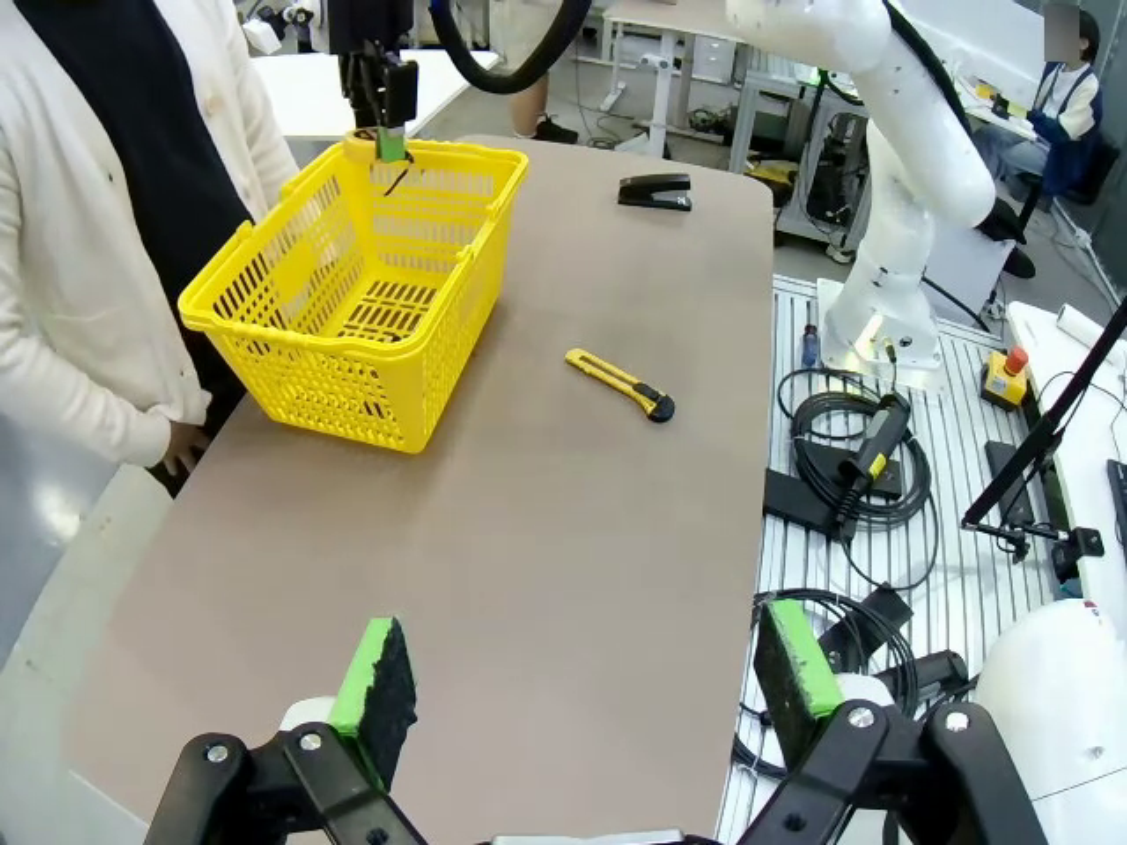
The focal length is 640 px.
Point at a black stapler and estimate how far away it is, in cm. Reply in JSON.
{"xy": [659, 189], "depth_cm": 95.1}
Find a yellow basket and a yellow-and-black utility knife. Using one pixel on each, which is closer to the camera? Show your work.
Yellow basket: at (346, 307), depth ≈ 77.8 cm
Yellow-and-black utility knife: at (659, 405), depth ≈ 68.9 cm
Compare the depths: 68.9 < 77.8
Closer: yellow-and-black utility knife
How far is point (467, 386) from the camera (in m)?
0.713
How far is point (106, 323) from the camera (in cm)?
57.3
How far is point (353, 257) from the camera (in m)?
0.786
